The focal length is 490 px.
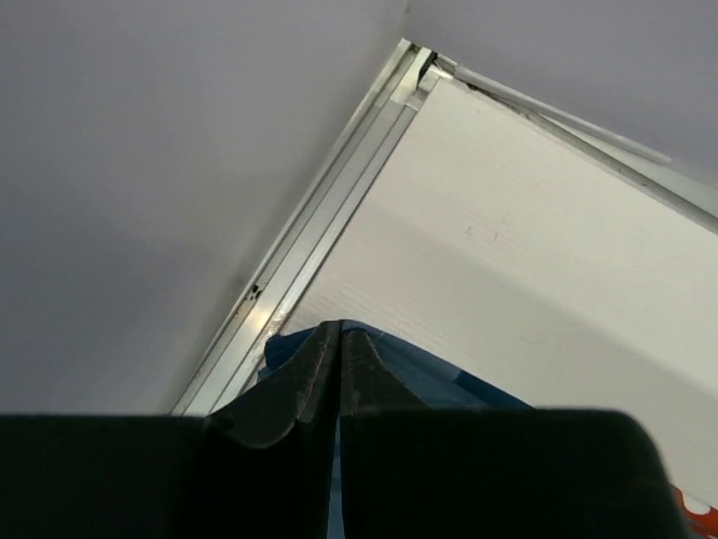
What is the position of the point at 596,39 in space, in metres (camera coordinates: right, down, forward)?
(0.145, -0.140, 0.296)

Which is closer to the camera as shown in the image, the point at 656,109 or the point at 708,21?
the point at 708,21

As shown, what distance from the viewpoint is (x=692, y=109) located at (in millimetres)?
303

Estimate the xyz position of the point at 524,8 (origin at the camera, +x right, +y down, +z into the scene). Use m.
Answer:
(0.104, -0.163, 0.305)

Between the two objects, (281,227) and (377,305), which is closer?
(377,305)

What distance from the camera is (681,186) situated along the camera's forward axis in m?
0.347

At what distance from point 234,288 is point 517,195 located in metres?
0.203

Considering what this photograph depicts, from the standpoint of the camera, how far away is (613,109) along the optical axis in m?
0.338

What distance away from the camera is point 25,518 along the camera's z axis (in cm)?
3.0

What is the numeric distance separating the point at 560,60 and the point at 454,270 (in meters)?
0.158

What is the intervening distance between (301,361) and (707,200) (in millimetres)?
360

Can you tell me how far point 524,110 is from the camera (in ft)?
1.172

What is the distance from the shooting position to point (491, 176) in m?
0.337

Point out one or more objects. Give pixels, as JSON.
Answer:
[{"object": "blue cloth", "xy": [465, 389]}]

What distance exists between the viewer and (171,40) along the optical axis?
0.147 metres

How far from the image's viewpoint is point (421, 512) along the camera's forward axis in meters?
0.030

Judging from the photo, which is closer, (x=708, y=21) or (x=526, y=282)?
(x=708, y=21)

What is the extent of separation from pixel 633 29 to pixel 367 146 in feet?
0.568
